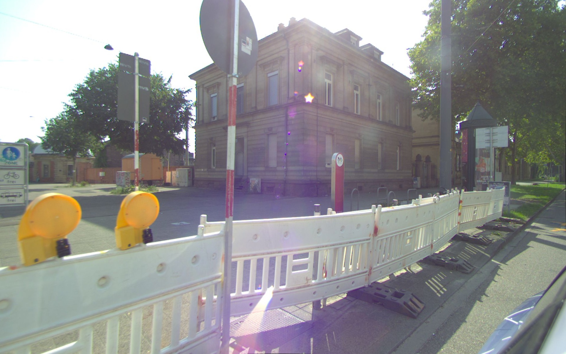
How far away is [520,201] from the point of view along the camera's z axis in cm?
1633

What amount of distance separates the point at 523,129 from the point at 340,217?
38.3 metres

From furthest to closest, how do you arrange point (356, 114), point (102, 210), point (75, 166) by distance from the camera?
point (75, 166) > point (356, 114) > point (102, 210)

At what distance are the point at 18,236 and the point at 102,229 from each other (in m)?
1.55

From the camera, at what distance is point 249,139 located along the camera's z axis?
20.4m

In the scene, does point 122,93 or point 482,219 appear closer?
point 122,93

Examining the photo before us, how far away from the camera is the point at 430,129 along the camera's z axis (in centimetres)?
3376

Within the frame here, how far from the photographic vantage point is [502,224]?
800 cm

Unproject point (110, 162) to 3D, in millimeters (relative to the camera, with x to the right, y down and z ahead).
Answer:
(-33344, -2111, 57718)

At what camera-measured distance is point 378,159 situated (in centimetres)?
2330

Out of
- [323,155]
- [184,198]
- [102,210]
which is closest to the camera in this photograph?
[102,210]

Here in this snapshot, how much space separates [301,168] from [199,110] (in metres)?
13.2

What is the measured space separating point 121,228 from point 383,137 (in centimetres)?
2078

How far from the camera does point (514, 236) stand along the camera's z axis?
742 cm

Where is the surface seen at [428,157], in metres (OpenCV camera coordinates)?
(16.02, -1.63, 31.47)

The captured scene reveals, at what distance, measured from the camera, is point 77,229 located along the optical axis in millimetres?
6946

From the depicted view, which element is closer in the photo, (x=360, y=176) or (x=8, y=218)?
(x=8, y=218)

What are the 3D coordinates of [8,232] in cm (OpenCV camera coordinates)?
(-636, 132, 688)

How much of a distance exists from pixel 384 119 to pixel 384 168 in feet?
12.8

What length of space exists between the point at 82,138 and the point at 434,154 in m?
36.0

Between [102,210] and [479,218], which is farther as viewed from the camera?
[102,210]

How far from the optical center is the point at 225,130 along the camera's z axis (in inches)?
893

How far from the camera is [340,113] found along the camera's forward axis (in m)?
19.4
